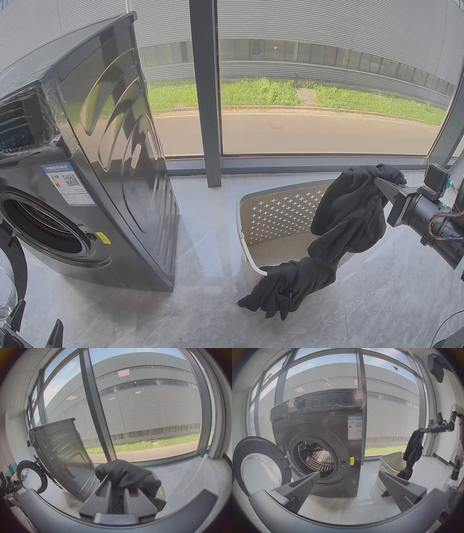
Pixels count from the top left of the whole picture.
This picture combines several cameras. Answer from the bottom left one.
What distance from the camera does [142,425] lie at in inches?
27.48

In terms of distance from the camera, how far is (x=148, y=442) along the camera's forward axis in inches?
30.27

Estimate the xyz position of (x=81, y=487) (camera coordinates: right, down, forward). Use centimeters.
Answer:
(-31.9, 44.1, 45.0)

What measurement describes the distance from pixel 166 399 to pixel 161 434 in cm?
43.8

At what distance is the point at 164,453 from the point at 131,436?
0.581 metres

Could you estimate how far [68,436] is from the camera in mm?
454

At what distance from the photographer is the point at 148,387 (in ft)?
1.653

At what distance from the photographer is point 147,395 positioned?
1.781ft

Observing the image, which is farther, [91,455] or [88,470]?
[91,455]

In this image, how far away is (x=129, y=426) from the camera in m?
0.733

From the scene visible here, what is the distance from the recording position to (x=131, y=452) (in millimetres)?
883

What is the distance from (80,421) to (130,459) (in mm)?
934

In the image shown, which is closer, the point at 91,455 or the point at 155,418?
the point at 155,418

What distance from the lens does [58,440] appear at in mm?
360

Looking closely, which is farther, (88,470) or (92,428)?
(92,428)

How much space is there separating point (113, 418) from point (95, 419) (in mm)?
222

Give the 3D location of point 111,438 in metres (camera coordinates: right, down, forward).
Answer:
(-0.058, -0.032, 0.846)
